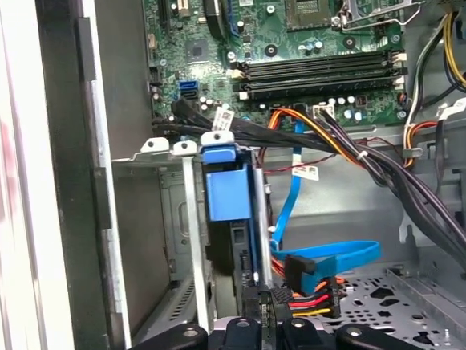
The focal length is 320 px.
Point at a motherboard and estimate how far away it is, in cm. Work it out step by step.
Location: (252, 48)
Edge pixels: (147, 55), (403, 55)
Size in the image = 403 - 147 = 256 px
Real size ~ 23.9 cm
Distance from the camera = focal length * real size / size in the image = 320 * 23.9 / 256 = 29.9 cm
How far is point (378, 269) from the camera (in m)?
0.322
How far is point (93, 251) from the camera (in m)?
0.158
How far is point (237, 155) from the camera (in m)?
0.175
